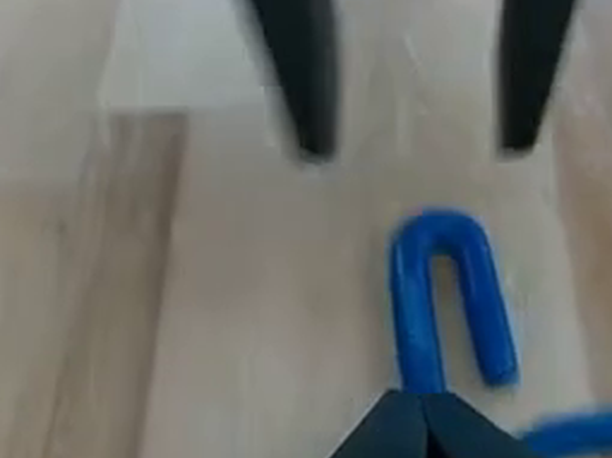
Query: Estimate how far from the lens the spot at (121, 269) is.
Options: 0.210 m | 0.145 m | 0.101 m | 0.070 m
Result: 0.101 m
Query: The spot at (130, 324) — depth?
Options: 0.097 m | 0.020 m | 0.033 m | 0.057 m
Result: 0.097 m
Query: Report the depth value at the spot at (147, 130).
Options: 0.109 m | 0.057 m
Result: 0.109 m
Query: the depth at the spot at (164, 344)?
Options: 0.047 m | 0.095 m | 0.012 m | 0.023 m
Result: 0.095 m
